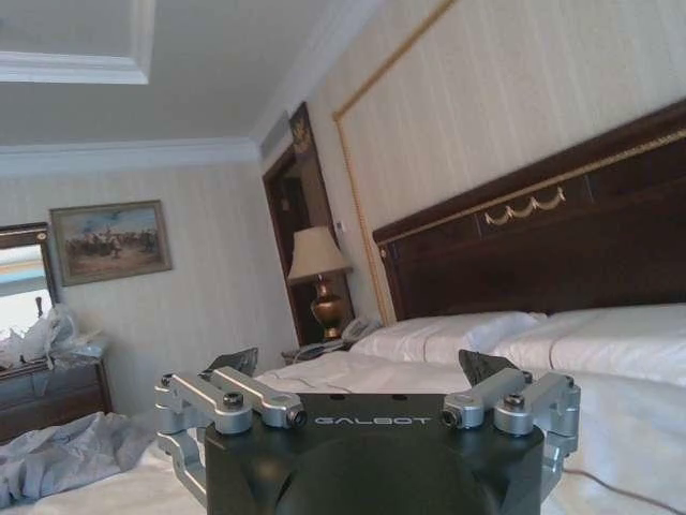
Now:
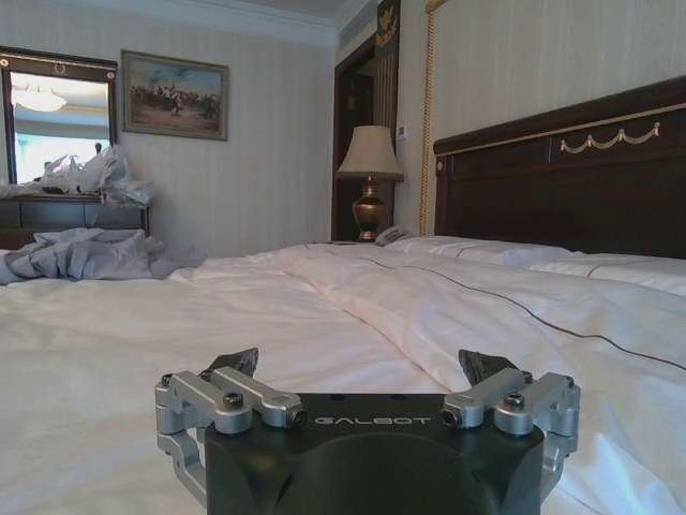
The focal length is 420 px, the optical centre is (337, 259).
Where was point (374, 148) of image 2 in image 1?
[318, 249]
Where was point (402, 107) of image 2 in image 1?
[334, 204]
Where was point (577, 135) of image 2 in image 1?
[497, 208]
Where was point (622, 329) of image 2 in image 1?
[602, 454]
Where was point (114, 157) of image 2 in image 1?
[57, 317]
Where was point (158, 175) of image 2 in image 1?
[107, 321]
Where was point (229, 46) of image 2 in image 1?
[157, 181]
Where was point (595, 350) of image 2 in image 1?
[587, 495]
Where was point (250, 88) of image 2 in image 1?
[185, 214]
